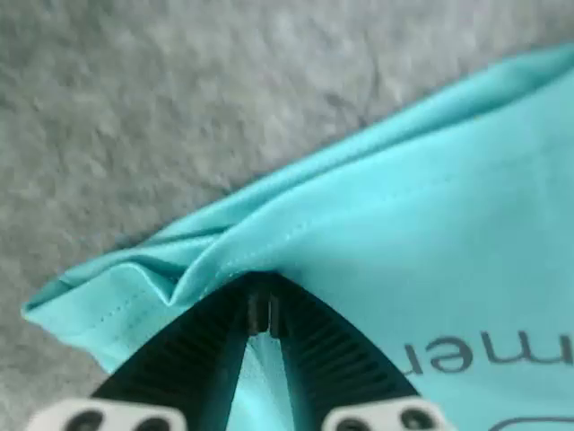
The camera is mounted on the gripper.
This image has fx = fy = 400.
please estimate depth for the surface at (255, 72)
Roughly 9.9 centimeters.

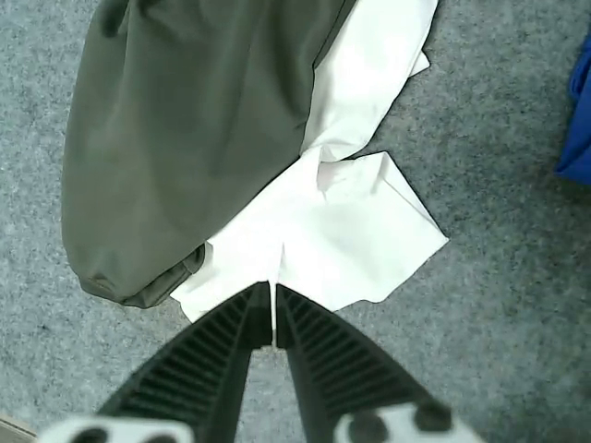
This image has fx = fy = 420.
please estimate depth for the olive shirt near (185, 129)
Roughly 23.8 centimeters.

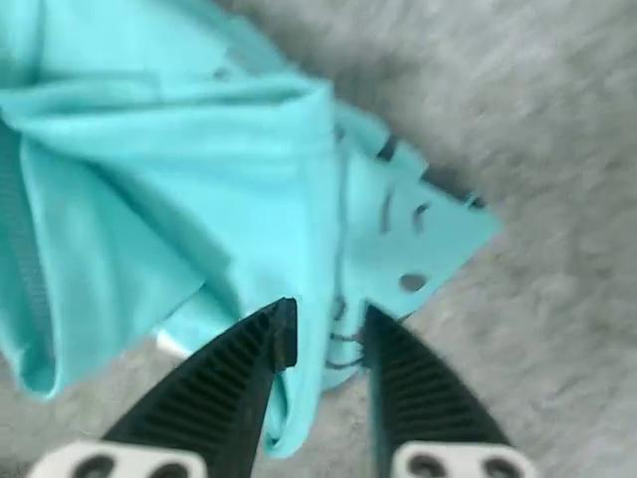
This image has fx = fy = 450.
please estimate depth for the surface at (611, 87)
Roughly 15.6 centimeters.

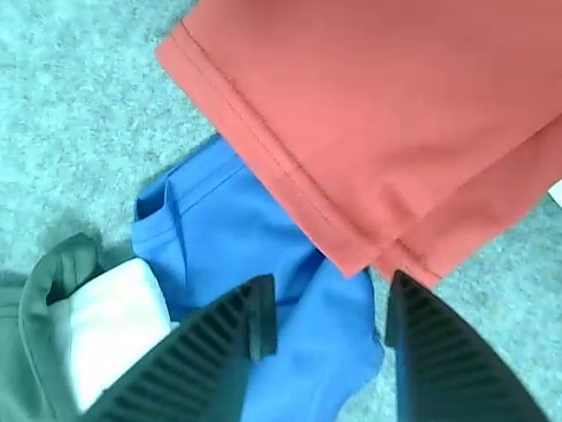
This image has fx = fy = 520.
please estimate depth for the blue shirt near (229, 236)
Roughly 25.0 centimeters.

